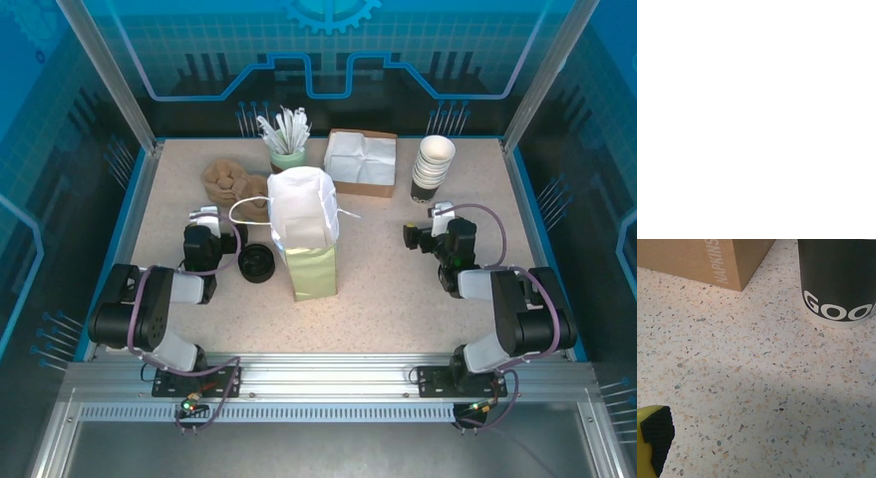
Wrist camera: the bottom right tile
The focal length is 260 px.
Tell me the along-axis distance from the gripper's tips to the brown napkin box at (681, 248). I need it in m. Something like 0.16 m.
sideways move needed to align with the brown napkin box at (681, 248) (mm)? Just about 98 mm left.
